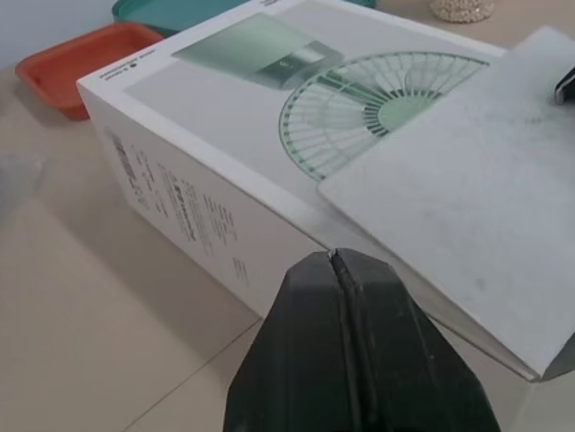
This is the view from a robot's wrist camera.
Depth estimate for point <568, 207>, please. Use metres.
0.172 metres
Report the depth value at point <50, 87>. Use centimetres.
47.5 centimetres
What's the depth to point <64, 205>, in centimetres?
35.5 centimetres
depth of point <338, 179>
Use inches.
7.2 inches
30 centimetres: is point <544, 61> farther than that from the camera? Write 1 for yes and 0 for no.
0
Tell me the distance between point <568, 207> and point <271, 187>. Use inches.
4.0 inches
